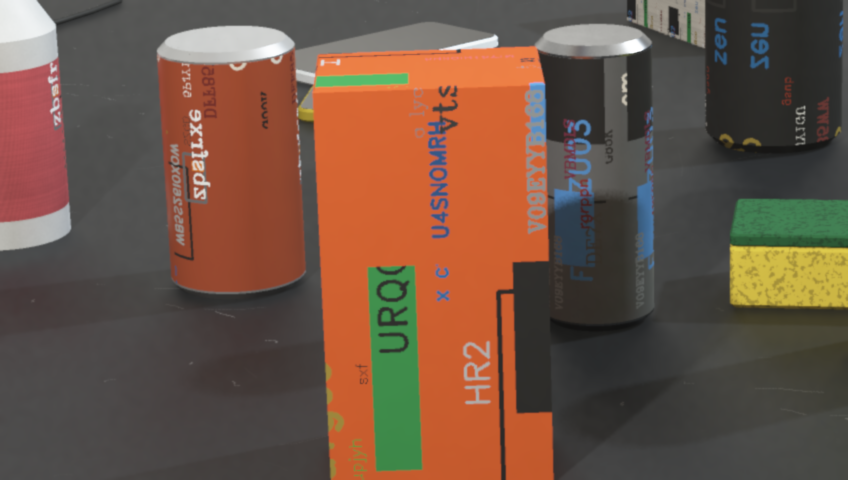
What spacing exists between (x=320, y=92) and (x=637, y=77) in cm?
23.3

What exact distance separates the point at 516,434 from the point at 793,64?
1.667ft

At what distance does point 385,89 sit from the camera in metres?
1.003

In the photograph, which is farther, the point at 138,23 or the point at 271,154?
the point at 138,23

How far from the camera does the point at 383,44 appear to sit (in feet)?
5.829

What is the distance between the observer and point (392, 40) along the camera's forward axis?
1787mm

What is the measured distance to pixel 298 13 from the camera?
192.1 centimetres

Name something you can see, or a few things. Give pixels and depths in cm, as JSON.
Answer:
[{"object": "can", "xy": [232, 161], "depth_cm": 126.4}]

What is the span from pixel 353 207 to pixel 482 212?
1.94 inches

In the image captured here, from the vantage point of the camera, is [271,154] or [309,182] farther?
[309,182]

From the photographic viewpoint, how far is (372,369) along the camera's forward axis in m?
1.035

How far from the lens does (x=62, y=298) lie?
51.11 inches

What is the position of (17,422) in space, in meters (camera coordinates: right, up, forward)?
(-0.173, -0.078, 1.135)

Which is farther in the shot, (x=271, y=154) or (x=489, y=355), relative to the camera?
(x=271, y=154)

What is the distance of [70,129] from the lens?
161.8 cm

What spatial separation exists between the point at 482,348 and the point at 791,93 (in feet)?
1.677

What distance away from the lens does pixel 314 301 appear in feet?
4.200

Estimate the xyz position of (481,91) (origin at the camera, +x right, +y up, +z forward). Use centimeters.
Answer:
(2.2, 5.6, 100.3)
